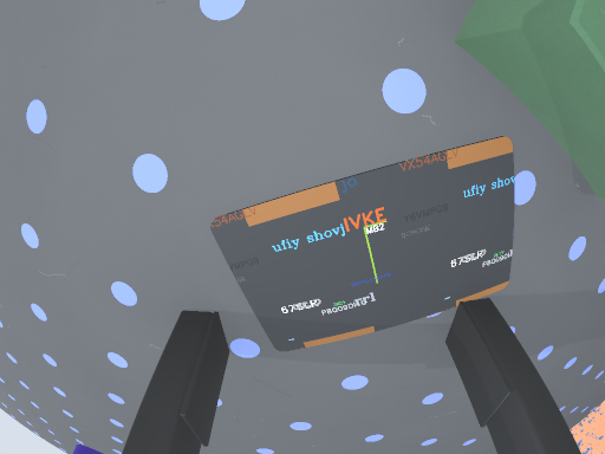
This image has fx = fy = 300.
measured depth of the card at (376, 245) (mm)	79
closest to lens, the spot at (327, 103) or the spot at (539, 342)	spot at (327, 103)
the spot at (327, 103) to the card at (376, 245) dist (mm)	39
